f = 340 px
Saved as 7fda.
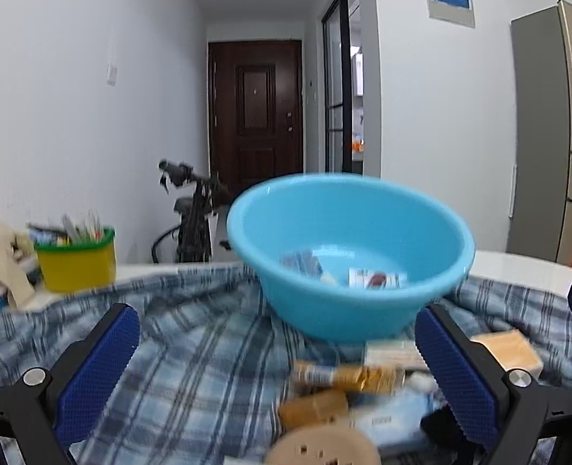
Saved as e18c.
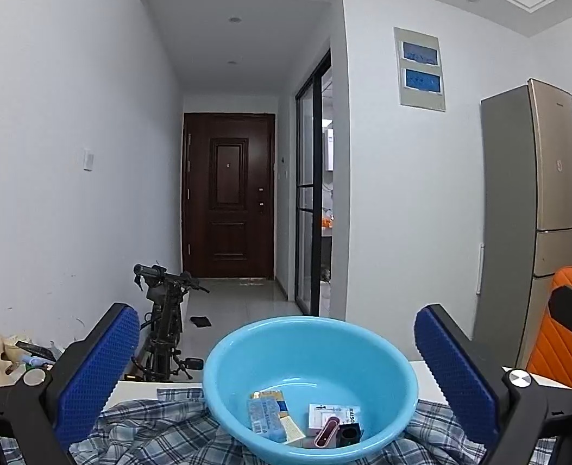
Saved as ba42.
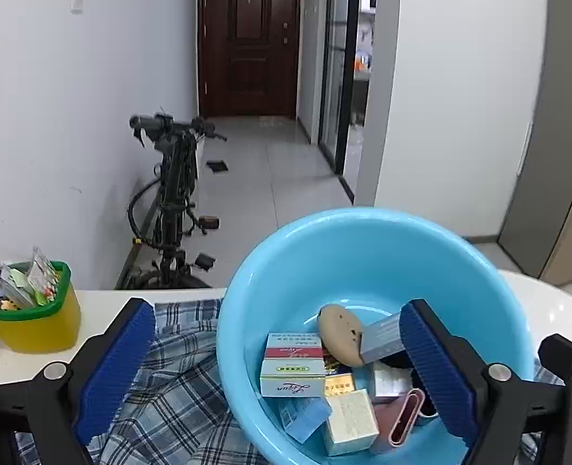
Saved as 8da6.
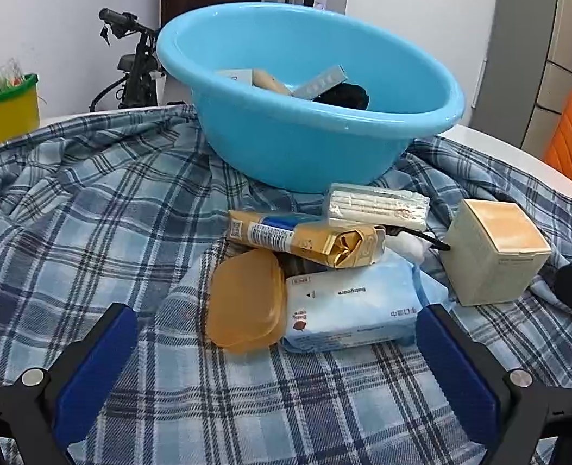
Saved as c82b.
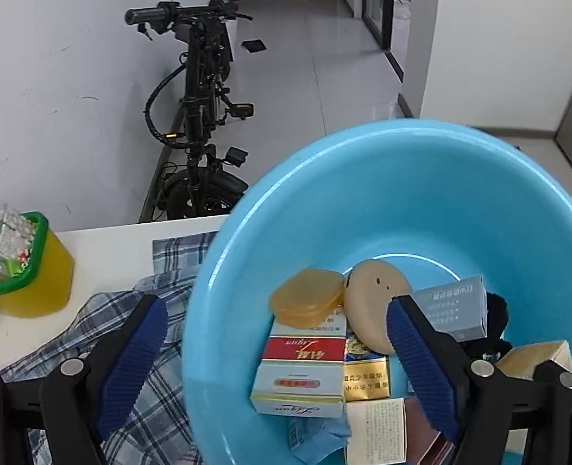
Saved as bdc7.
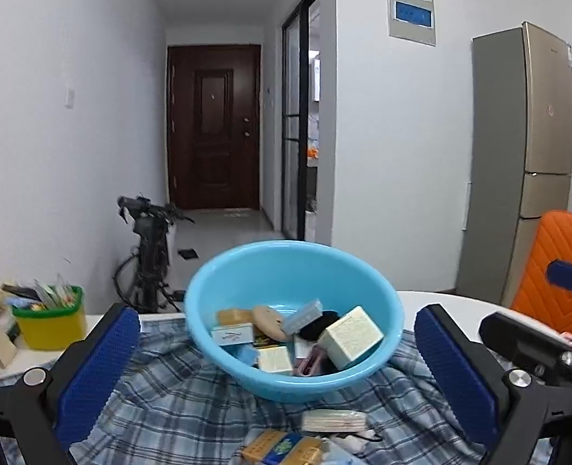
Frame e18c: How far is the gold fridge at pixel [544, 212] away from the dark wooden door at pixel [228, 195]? Just about 362.6 cm.
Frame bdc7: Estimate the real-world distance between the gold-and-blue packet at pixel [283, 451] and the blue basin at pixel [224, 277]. ~29.3 cm
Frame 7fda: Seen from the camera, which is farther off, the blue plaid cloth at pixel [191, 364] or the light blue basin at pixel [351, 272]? That's the light blue basin.
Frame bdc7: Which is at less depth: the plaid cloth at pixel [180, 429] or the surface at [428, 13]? It's the plaid cloth at pixel [180, 429].
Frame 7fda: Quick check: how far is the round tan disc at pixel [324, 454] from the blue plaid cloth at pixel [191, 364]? Roughly 16.8 cm in a straight line.
